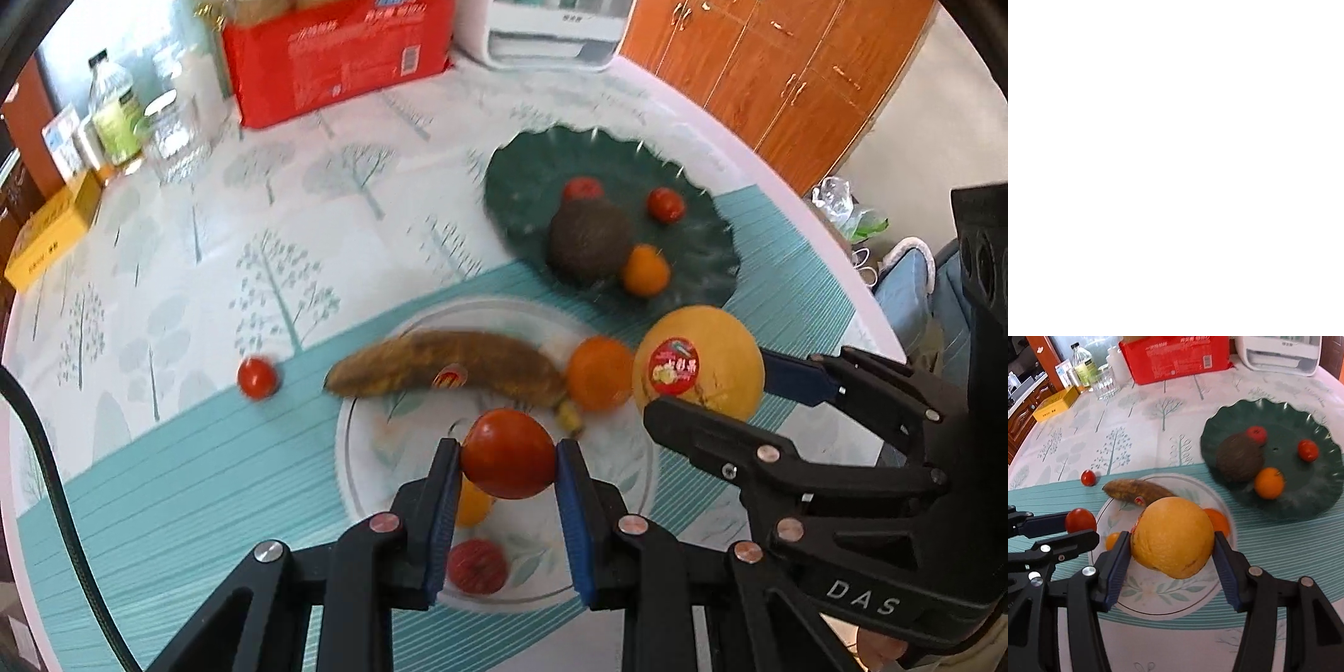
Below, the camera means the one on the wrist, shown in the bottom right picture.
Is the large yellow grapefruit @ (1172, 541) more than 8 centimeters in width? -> No
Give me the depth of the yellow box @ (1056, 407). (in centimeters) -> 52 centimeters
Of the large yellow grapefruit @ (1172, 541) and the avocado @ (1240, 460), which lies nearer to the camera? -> The large yellow grapefruit
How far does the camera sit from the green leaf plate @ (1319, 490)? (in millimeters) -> 196 millimeters
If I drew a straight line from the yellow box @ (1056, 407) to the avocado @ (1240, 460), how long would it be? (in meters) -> 0.63 meters
